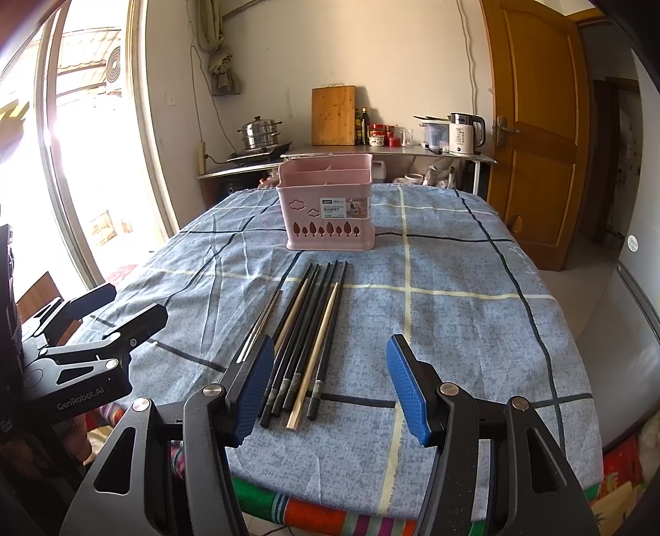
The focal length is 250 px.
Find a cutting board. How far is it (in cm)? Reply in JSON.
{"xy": [333, 105], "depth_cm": 144.7}
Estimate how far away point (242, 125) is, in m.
1.68
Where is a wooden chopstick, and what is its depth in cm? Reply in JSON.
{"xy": [294, 419], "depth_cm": 18.8}
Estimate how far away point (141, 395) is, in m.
0.20
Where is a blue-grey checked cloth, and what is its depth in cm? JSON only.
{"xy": [445, 278], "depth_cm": 31.8}
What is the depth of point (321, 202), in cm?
37.5
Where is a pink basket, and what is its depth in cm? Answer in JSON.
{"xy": [324, 194], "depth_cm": 36.6}
